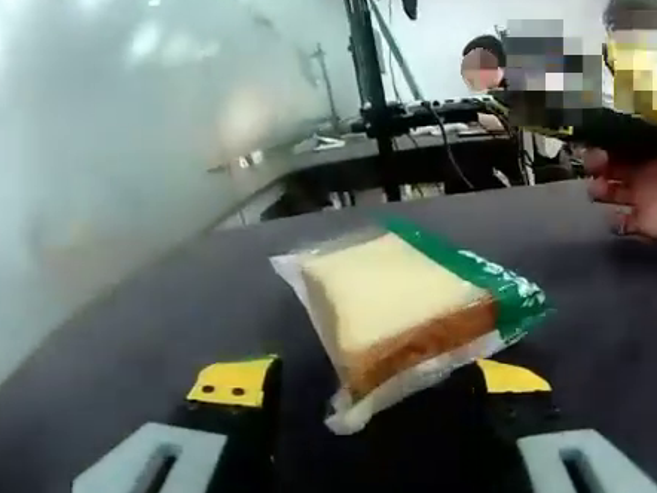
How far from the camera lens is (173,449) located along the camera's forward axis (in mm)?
58

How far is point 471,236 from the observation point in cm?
26.1

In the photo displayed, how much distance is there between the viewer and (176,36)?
1.603 ft

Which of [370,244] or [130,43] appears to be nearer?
[370,244]

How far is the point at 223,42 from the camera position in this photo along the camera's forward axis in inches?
26.02

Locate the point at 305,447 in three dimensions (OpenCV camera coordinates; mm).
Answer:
(-12, 84, 112)

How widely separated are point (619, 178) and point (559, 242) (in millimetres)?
80

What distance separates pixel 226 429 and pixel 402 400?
83 mm

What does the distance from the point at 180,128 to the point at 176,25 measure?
235mm

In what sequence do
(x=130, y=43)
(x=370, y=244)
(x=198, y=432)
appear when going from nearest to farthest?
1. (x=198, y=432)
2. (x=370, y=244)
3. (x=130, y=43)

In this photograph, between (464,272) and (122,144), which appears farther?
(122,144)

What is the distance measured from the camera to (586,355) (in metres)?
0.106

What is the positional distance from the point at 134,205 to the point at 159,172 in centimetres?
8.8

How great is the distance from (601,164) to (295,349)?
0.232 meters

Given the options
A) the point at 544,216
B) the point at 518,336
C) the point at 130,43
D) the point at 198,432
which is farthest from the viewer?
the point at 130,43

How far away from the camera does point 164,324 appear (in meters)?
0.237

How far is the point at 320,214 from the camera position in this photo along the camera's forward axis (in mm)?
431

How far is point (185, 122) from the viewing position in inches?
21.79

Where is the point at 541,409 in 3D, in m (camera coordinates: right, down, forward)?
(0.060, 0.049, 0.067)

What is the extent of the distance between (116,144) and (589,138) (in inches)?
22.21

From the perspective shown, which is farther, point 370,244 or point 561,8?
point 561,8

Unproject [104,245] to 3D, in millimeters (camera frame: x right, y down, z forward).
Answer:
(-327, 3, 372)

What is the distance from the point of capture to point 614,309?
0.396 feet
